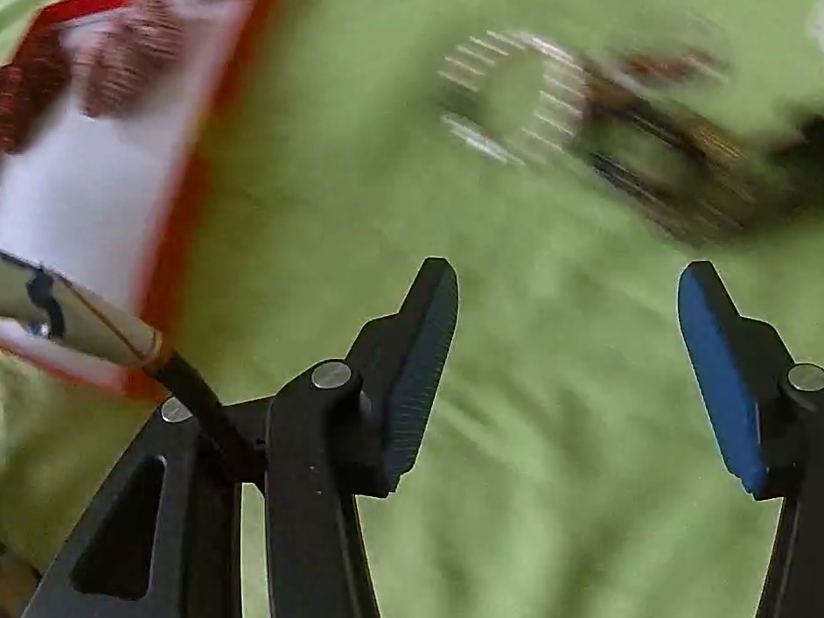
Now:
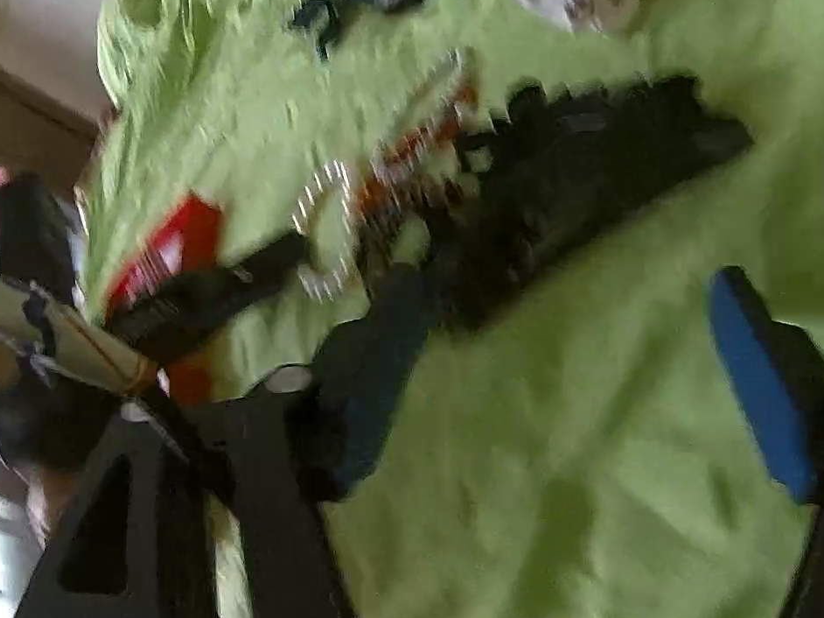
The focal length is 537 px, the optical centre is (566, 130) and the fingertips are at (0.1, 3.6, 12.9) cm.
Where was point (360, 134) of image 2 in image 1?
[572, 25]
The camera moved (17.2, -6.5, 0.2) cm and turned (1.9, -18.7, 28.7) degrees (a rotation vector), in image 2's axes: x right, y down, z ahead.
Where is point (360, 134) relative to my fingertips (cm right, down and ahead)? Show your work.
Match in image 1: (572, 25)
Lens distortion: small
Without the rotation = (572, 25) rotated by (-1.9, 18.7, -28.7) degrees = (696, 5)
Parallax in x = 696 - 360 = 336 px
Pixels from centre = 696 - 566 = 130 px
Depth = (focal length * move right - pixels from centre * move ahead) / parallax = (537 * 17.2 - 130 * 0.2) / 336 = (9236.4 - 26) / 336 = 9210.4 / 336 = 27.4 cm
Right of the camera ~ -11.1 cm
Down from the camera ~ 0.2 cm
Offset = (right, down, depth) - fingertips = (-11.1, 0.2, 27.4) - (0.1, 3.6, 12.9) = (-11.2, -3.4, 14.5) cm
Between the fingers? no
